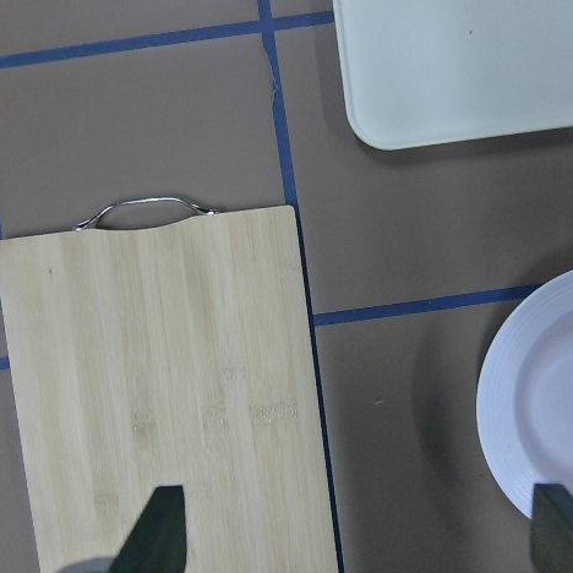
Prompt: How much left-right adjustment before the fingers are lined up with the plate at (560, 354) (cm)? Use signs: + is left.
Response: -19.0

Prompt: please estimate depth for the plate at (560, 354)
(Unit: cm)
Response: 45.9

